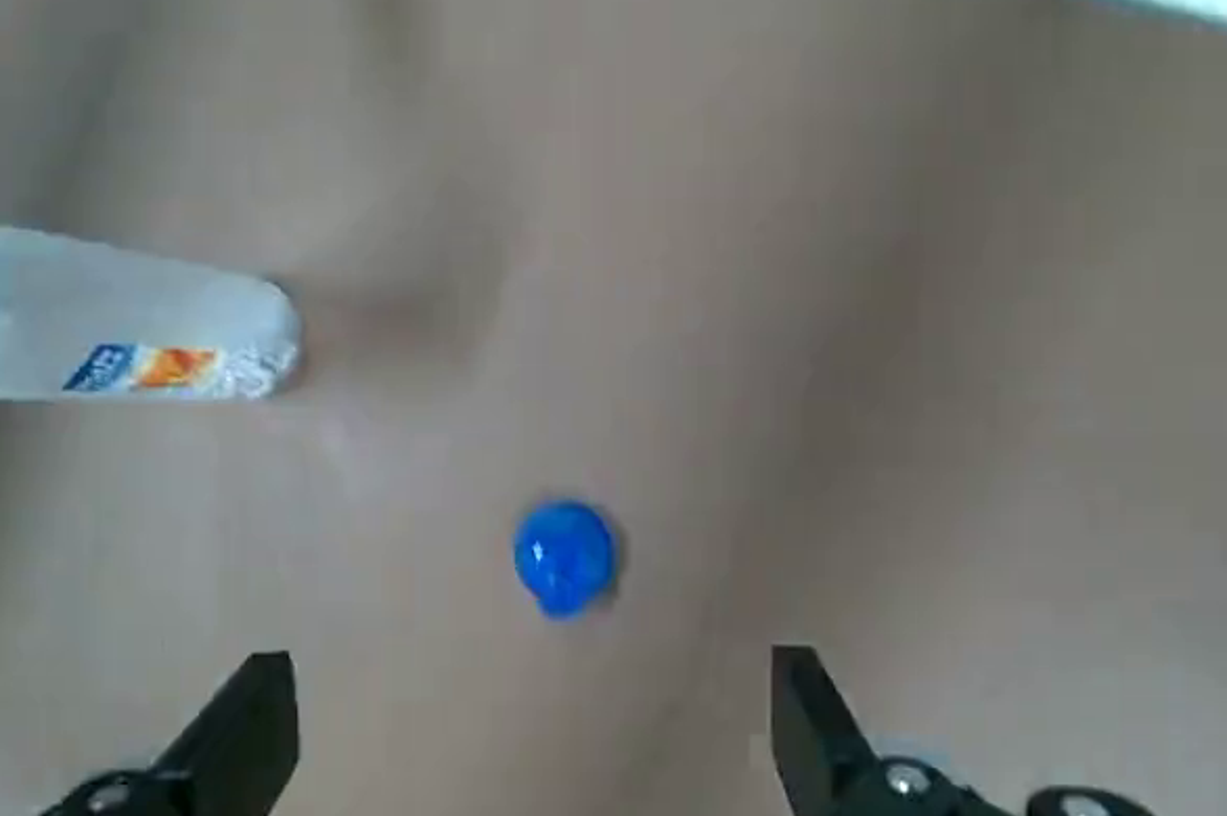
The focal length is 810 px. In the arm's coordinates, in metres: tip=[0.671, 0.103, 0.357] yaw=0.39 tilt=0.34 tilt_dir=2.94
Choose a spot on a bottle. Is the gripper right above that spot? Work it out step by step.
Bottle: pixel (26, 314)
Spot straight below the gripper: (740, 497)
Offset right in the image ≈ -0.314 m
Offset up in the image ≈ 0.100 m
Image right, in the arm's axes = (cos(yaw), sin(yaw)) = (cos(0.39), sin(0.39)) = (0.925, 0.380)
Image up, in the arm's axes = (-sin(yaw), cos(yaw)) = (-0.380, 0.925)
Move = offset right × image right + offset up × image up = -0.314 × (0.925, 0.380) + 0.100 × (-0.380, 0.925) = (-0.328, -0.027) m
New position = tip + move = (0.671, 0.103) + (-0.328, -0.027) = (0.343, 0.076) m
Distance to move = √((-0.328)² + (-0.027)²) = 0.329 m
Lined up (within 0.02 m)? 0.329 ≥ 0.02, so no
